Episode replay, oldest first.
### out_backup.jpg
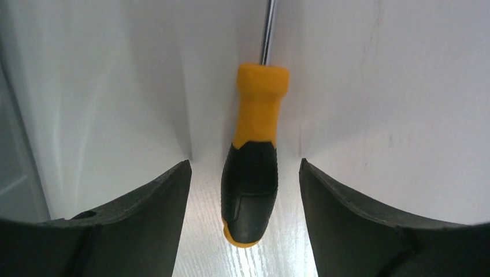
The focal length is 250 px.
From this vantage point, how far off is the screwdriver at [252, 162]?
approx. 127 mm

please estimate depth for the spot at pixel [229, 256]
approx. 189 mm

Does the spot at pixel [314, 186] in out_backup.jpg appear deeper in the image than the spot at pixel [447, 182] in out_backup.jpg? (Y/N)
N

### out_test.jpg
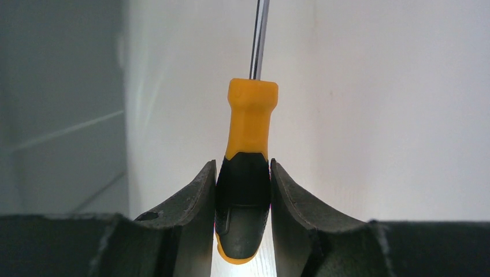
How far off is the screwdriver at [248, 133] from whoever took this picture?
approx. 122 mm

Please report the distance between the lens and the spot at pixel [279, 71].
approx. 256 mm

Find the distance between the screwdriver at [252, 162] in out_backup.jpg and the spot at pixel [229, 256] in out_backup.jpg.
approx. 101 mm

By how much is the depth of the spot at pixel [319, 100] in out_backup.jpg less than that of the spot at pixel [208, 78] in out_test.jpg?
121 mm

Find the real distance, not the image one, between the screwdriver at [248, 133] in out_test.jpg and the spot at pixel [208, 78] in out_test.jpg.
approx. 158 mm

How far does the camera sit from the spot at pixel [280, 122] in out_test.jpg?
approx. 272 mm

